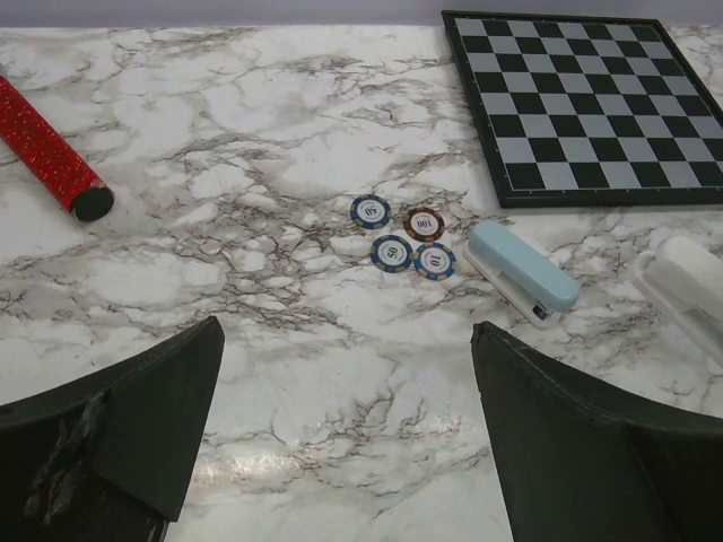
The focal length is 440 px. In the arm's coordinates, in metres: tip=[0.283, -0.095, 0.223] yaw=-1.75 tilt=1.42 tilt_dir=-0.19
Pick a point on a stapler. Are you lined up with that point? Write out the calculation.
Stapler: at (543, 293)
Spot straight below the gripper: (329, 446)
Error right in the picture: about 0.166 m
Error up in the picture: about 0.111 m
Picture right, in the arm's axes = (cos(yaw), sin(yaw)) = (cos(-1.75), sin(-1.75)) = (-0.178, -0.984)
Picture up, in the arm's axes = (-sin(yaw), cos(yaw)) = (0.984, -0.178)
Move = error right * picture right + error up * picture up = 0.166 * (-0.178, -0.984) + 0.111 * (0.984, -0.178) = (0.080, -0.183) m
New position = tip + move = (0.283, -0.095) + (0.080, -0.183) = (0.363, -0.278) m
Distance to move = sqrt(0.080^2 + (-0.183)^2) = 0.200 m
Lined up (within 0.02 m)? 0.200 >= 0.02, so no
